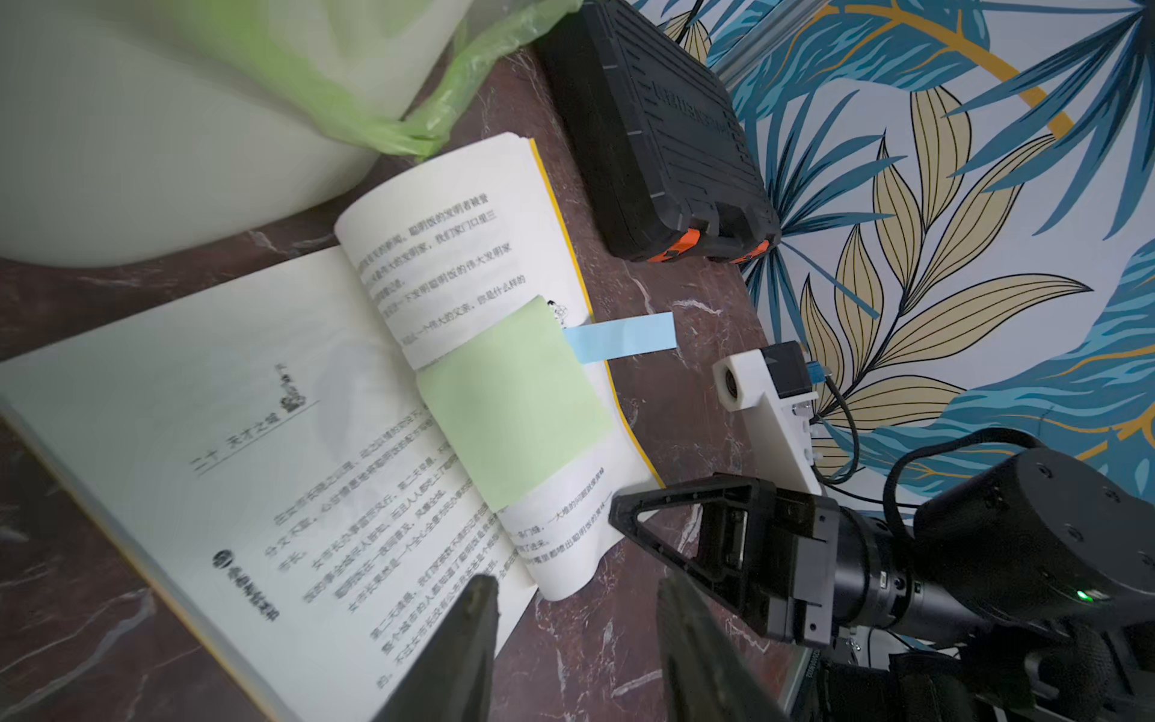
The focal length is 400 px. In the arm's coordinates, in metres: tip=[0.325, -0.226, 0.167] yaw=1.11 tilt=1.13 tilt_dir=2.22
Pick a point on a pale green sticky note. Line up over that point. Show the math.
Pale green sticky note: at (507, 392)
Going straight down, the gripper lands at: (373, 586)
Gap right in the image ≈ 0.027 m
Gap up in the image ≈ 0.078 m
Image right, in the arm's axes = (cos(yaw), sin(yaw)) = (cos(1.11), sin(1.11)) = (0.445, 0.896)
Image up, in the arm's axes = (-sin(yaw), cos(yaw)) = (-0.896, 0.445)
Move = gap right * image right + gap up * image up = 0.027 * (0.445, 0.896) + 0.078 * (-0.896, 0.445) = (-0.058, 0.059) m
New position = tip + move = (0.325, -0.226) + (-0.058, 0.059) = (0.267, -0.167) m
Length of the move = sqrt((-0.058)^2 + 0.059^2) = 0.083 m
Lined up before moving (within 0.02 m)? 0.083 >= 0.02, so no
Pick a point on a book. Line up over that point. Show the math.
Book: at (230, 422)
Going straight down, the gripper lands at: (373, 586)
Gap right in the image ≈ -0.068 m
Gap up in the image ≈ 0.057 m
Image right, in the arm's axes = (cos(yaw), sin(yaw)) = (cos(1.11), sin(1.11)) = (0.445, 0.896)
Image up, in the arm's axes = (-sin(yaw), cos(yaw)) = (-0.896, 0.445)
Move = gap right * image right + gap up * image up = -0.068 * (0.445, 0.896) + 0.057 * (-0.896, 0.445) = (-0.081, -0.036) m
New position = tip + move = (0.325, -0.226) + (-0.081, -0.036) = (0.244, -0.262) m
Length of the move = sqrt((-0.081)^2 + (-0.036)^2) = 0.089 m
Lined up before moving (within 0.02 m)? 0.089 >= 0.02, so no
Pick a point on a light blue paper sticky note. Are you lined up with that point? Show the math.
Light blue paper sticky note: at (639, 334)
Going straight down, the gripper lands at: (373, 586)
Gap right in the image ≈ 0.076 m
Gap up in the image ≈ 0.109 m
Image right, in the arm's axes = (cos(yaw), sin(yaw)) = (cos(1.11), sin(1.11)) = (0.445, 0.896)
Image up, in the arm's axes = (-sin(yaw), cos(yaw)) = (-0.896, 0.445)
Move = gap right * image right + gap up * image up = 0.076 * (0.445, 0.896) + 0.109 * (-0.896, 0.445) = (-0.064, 0.117) m
New position = tip + move = (0.325, -0.226) + (-0.064, 0.117) = (0.261, -0.109) m
Length of the move = sqrt((-0.064)^2 + 0.117^2) = 0.133 m
Lined up (within 0.02 m)? 0.133 >= 0.02, so no
